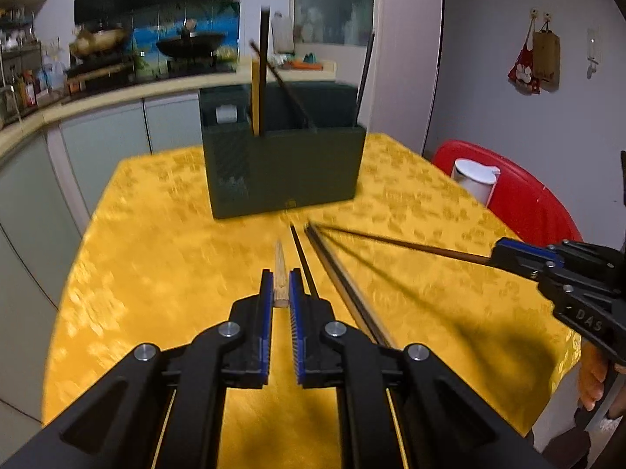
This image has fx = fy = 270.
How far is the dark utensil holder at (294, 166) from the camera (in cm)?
36.0
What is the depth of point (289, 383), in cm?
18.1
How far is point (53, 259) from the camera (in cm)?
73.3
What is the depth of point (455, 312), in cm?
22.5
